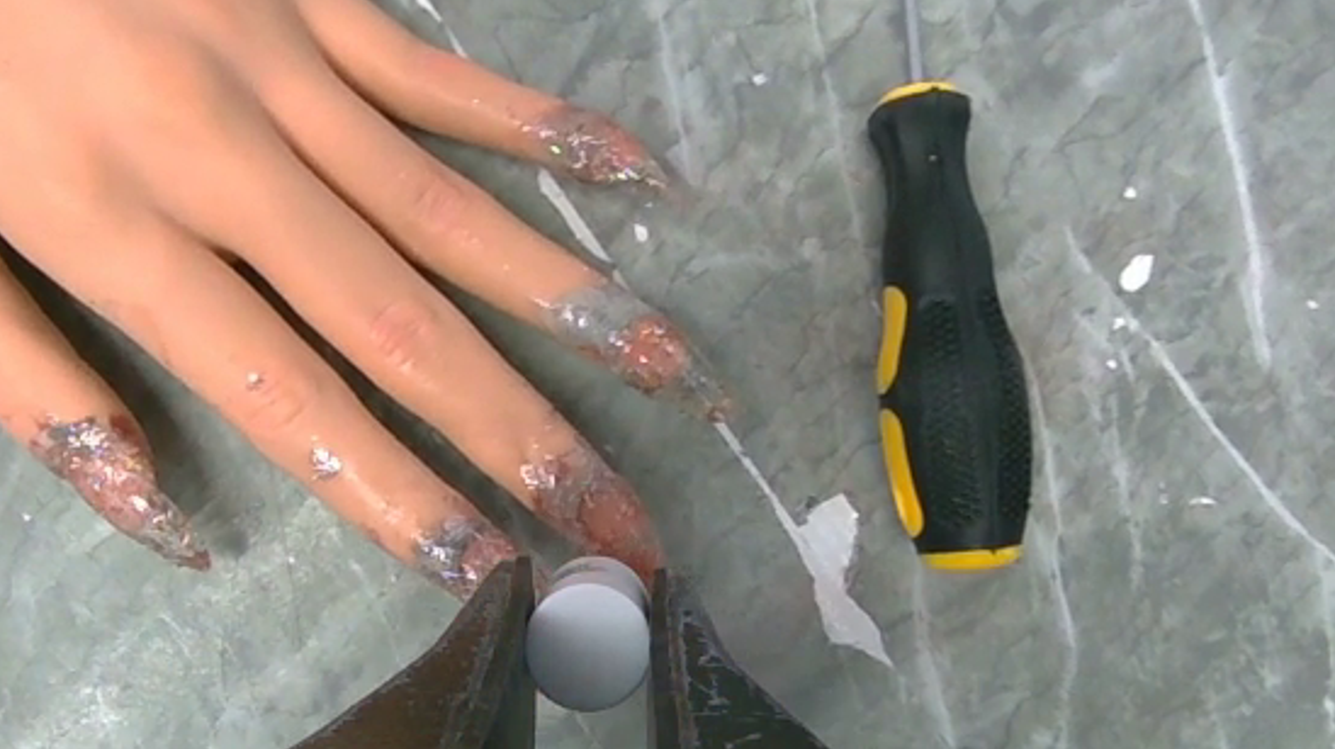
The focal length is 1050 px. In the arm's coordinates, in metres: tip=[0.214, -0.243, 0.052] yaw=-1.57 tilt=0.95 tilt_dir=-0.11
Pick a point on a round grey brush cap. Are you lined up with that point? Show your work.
Round grey brush cap: pixel (587, 631)
Spot straight below the gripper: (603, 591)
Offset right in the picture ≈ -0.004 m
Offset up in the picture ≈ -0.003 m
Picture right, in the arm's axes = (cos(yaw), sin(yaw)) = (cos(-1.57), sin(-1.57)) = (0.001, -1.000)
Picture up, in the arm's axes = (-sin(yaw), cos(yaw)) = (1.000, 0.001)
Move = offset right × picture right + offset up × picture up = -0.004 × (0.001, -1.000) + (-0.003) × (1.000, 0.001) = (-0.003, 0.004) m
New position = tip + move = (0.214, -0.243) + (-0.003, 0.004) = (0.211, -0.239) m
Distance to move = √((-0.003)² + 0.004²) = 0.005 m
Lined up (within 0.02 m)? 0.005 < 0.02, so yes
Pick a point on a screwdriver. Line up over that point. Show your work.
Screwdriver: pixel (954, 390)
Spot straight below the gripper: (603, 591)
Offset right in the picture ≈ 0.060 m
Offset up in the picture ≈ 0.032 m
Picture right, in the arm's axes = (cos(yaw), sin(yaw)) = (cos(-1.57), sin(-1.57)) = (0.001, -1.000)
Picture up, in the arm's axes = (-sin(yaw), cos(yaw)) = (1.000, 0.001)
Move = offset right × picture right + offset up × picture up = 0.060 × (0.001, -1.000) + 0.032 × (1.000, 0.001) = (0.032, -0.060) m
New position = tip + move = (0.214, -0.243) + (0.032, -0.060) = (0.246, -0.303) m
Distance to move = √(0.032² + (-0.060)²) = 0.068 m
Lined up to begin with (within 0.02 m)? 0.068 ≥ 0.02, so no
